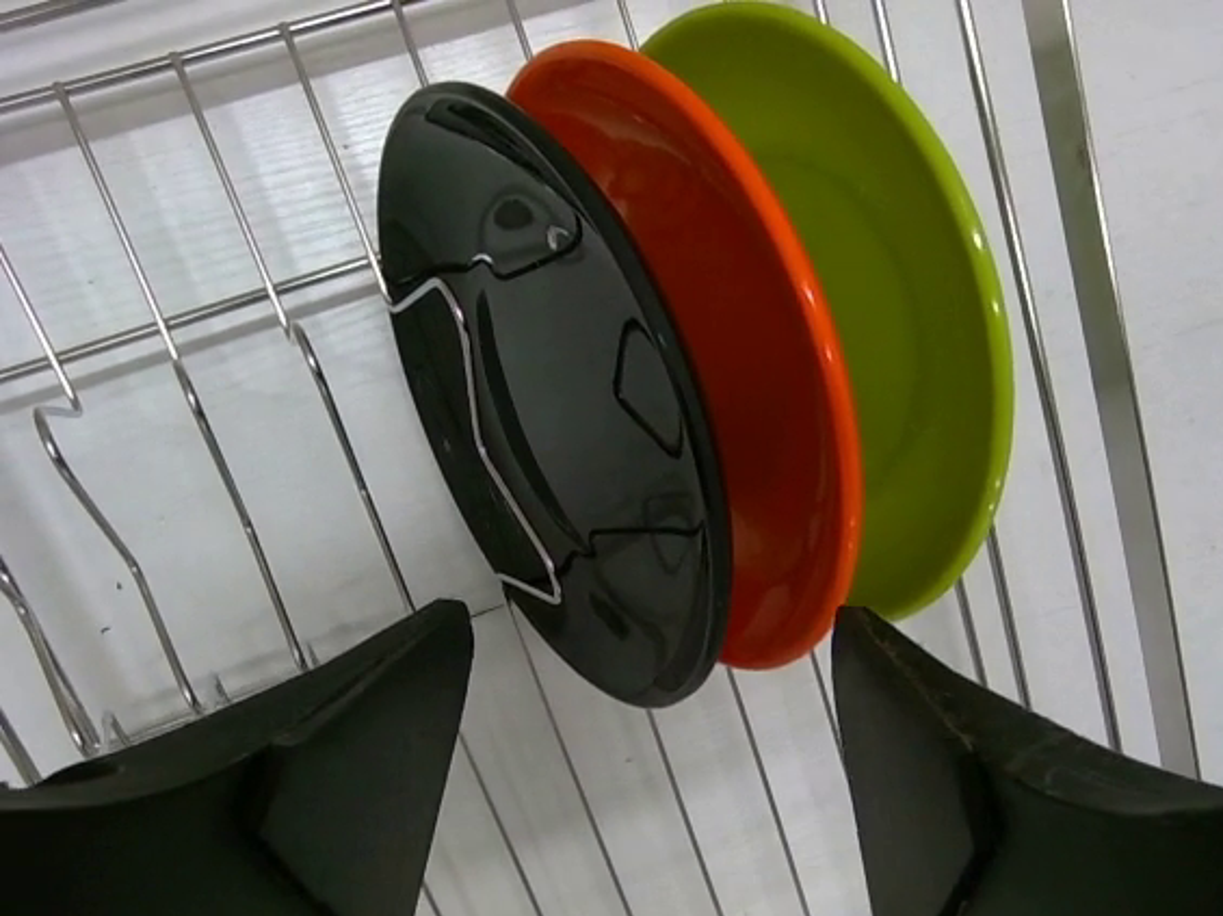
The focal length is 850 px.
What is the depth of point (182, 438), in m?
0.263
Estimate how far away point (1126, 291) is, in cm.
31.6
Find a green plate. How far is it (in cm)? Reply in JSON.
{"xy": [862, 174], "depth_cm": 16.4}
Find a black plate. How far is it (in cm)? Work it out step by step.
Location: (594, 432)
Edge pixels: (435, 85), (676, 700)
Apparent size = √((676 - 435)² + (700 - 85)²) = 661 px
Actual size ≈ 14.0 cm
Depth = focal length · actual size / apparent size = 850 · 14.0 / 661 = 18.0 cm
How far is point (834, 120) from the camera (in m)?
0.164
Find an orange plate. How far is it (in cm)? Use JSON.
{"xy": [708, 226], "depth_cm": 15.8}
